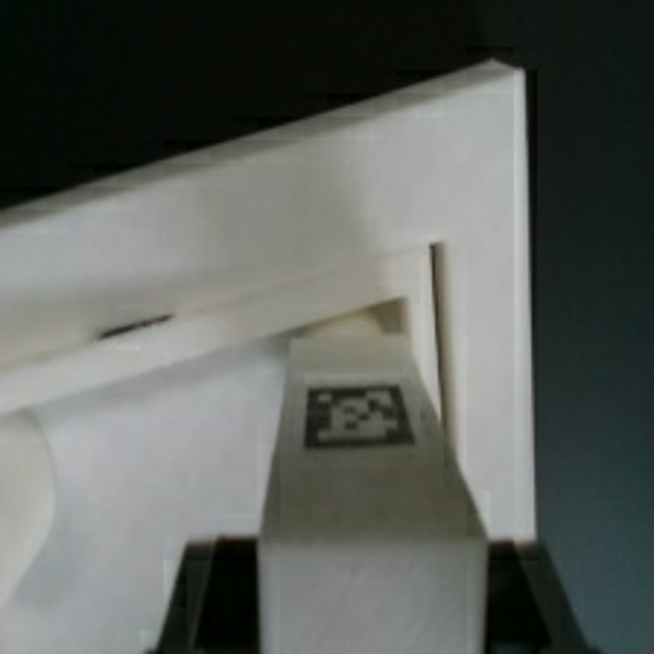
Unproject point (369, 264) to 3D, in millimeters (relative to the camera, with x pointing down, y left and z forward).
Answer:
(-9, -10, 122)

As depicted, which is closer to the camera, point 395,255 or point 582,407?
point 395,255

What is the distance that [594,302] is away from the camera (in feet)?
0.487

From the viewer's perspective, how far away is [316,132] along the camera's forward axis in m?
0.118

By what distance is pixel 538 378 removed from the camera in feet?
0.506

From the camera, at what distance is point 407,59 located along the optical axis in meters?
0.136

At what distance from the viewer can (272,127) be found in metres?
0.142

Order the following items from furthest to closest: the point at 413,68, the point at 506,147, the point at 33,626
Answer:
the point at 33,626
the point at 413,68
the point at 506,147

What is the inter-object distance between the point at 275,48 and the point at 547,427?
0.114 metres

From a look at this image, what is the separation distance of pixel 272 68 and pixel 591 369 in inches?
4.59

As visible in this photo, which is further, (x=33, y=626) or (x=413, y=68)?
(x=33, y=626)

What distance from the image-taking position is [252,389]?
0.436 feet

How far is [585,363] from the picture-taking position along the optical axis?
15.3cm

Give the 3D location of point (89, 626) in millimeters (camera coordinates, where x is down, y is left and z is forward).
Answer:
(63, 90, 171)

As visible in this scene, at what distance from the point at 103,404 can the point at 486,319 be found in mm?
119

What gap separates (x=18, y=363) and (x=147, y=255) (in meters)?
0.044

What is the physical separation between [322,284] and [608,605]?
0.435ft

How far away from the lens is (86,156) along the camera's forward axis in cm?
14.5

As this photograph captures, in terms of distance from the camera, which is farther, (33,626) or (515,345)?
(33,626)

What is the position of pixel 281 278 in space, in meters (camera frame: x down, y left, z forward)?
(-0.007, 0.014, 0.125)

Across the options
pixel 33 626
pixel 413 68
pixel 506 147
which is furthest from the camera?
pixel 33 626

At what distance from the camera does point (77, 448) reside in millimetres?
156

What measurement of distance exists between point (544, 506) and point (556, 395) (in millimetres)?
24
